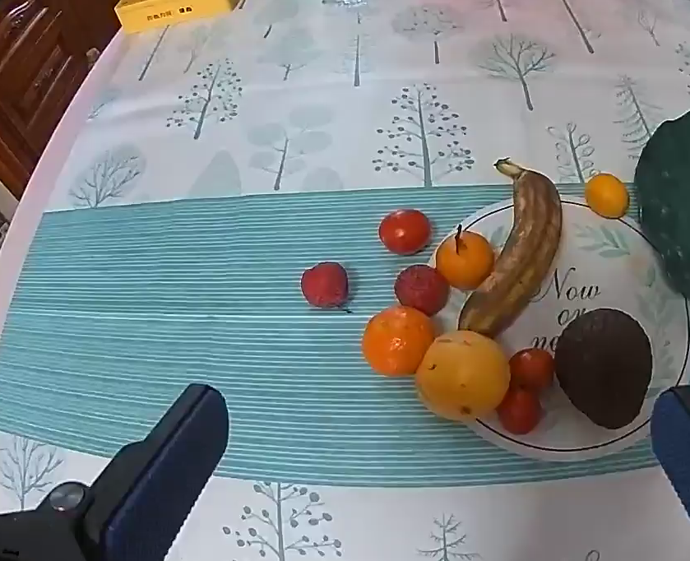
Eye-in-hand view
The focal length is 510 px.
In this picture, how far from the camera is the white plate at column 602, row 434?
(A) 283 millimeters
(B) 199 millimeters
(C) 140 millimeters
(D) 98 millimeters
(A) 283 millimeters
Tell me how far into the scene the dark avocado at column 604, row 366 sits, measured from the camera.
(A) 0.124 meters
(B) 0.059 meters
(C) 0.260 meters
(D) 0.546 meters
(C) 0.260 meters
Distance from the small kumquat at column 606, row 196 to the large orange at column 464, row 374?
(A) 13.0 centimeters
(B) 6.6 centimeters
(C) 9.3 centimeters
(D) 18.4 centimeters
(D) 18.4 centimeters
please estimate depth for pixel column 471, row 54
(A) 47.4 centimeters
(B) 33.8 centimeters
(A) 47.4 centimeters
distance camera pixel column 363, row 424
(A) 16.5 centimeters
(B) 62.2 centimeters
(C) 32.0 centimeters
(C) 32.0 centimeters
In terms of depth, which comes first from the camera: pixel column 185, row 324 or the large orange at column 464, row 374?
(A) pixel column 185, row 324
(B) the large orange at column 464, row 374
(B) the large orange at column 464, row 374
